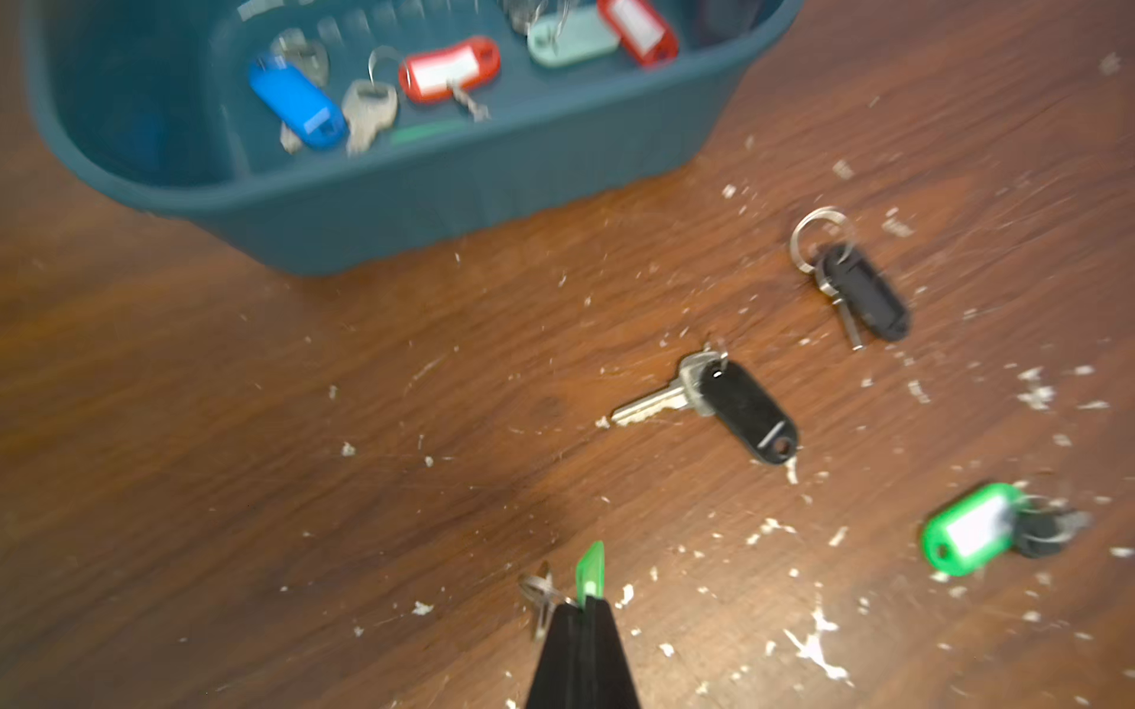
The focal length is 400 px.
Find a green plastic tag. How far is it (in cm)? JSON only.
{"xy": [589, 38], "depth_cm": 20.1}
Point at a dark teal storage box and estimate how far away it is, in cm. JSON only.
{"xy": [151, 116], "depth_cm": 14.6}
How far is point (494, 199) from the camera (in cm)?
16.2
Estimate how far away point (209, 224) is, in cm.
12.6
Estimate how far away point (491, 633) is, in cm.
15.3
